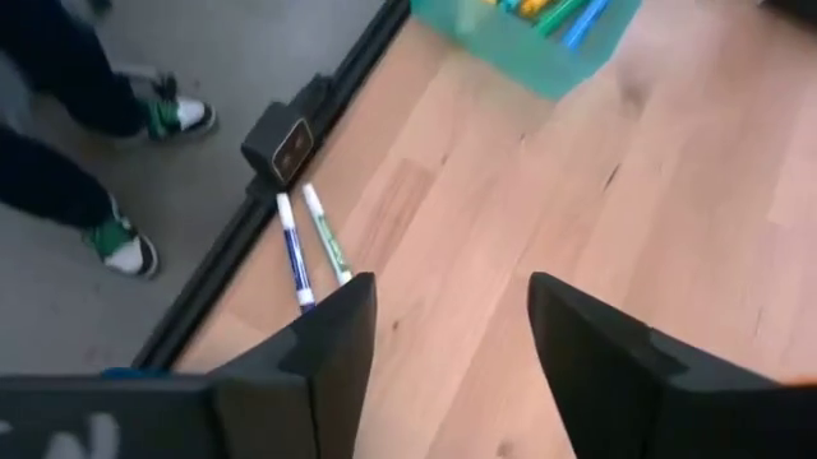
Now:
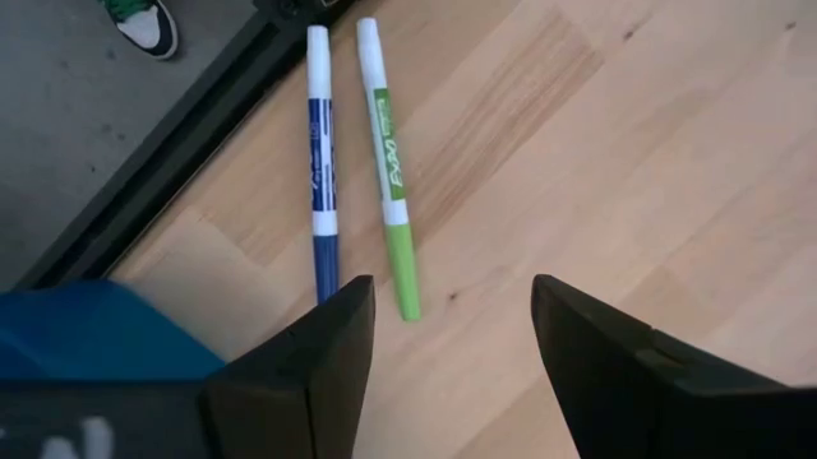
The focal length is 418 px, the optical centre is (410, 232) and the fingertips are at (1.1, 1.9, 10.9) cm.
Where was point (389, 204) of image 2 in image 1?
[341, 275]
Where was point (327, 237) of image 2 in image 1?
[308, 304]
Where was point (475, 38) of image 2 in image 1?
[366, 180]
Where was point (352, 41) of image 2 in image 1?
[301, 196]
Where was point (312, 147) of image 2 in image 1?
[290, 255]
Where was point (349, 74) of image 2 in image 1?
[302, 213]
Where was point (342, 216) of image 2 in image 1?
[315, 289]
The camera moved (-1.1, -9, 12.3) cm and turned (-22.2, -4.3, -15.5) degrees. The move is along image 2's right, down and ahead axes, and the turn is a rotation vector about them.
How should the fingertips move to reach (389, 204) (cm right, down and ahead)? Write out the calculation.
In image 1: (341, 275)
Lens distortion: small
Corrected for the turn = (341, 275) rotated by (22.2, 4.3, 15.5) degrees = (384, 95)
Parallax in y = 95 - 204 = -109 px
Pixels from centre = 95 - 232 = -137 px
Depth = (focal length × move down - pixels from centre × move ahead) / parallax = (418 × (-9) - (-137) × 12.3) / (-109) = (-3762 - (-1685.1)) / (-109) = -2076.9 / (-109) = 19.1 cm
Right of the camera = (x - centre x) × depth / focal length = (389 - 410) × 19.1 / 418 = -1.0 cm
Down from the camera = (y - centre y) × depth / focal length = (204 - 232) × 19.1 / 418 = -1.3 cm
Offset = (right, down, depth) - fingertips = (-1.0, -1.3, 19.1) - (1.1, 1.9, 10.9) = (-2.1, -3.2, 8.2) cm
If I closed now, would that point be between the fingertips? no
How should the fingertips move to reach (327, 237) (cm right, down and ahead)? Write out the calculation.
In image 1: (308, 304)
Lens distortion: small
Corrected for the turn = (308, 304) rotated by (22.2, 4.3, 15.5) degrees = (346, 116)
Parallax in y = 116 - 237 = -121 px
Pixels from centre = 116 - 232 = -116 px
Depth = (focal length × move down - pixels from centre × move ahead) / parallax = (418 × (-9) - (-116) × 12.3) / (-121) = (-3762 - (-1426.8)) / (-121) = -2335.2 / (-121) = 19.3 cm
Right of the camera = (x - centre x) × depth / focal length = (327 - 410) × 19.3 / 418 = -3.8 cm
Down from the camera = (y - centre y) × depth / focal length = (237 - 232) × 19.3 / 418 = 0.2 cm
Offset = (right, down, depth) - fingertips = (-3.8, 0.2, 19.3) - (1.1, 1.9, 10.9) = (-4.9, -1.7, 8.4) cm
If I closed now, would that point be between the fingertips? no
